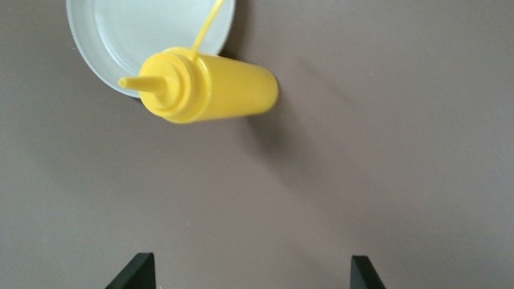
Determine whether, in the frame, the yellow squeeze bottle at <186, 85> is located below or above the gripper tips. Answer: above
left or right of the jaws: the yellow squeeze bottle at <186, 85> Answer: left
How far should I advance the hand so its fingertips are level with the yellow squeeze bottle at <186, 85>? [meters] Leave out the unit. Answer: 0.039
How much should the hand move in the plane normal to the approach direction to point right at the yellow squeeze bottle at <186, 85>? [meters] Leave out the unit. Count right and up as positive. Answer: -0.042, 0.088
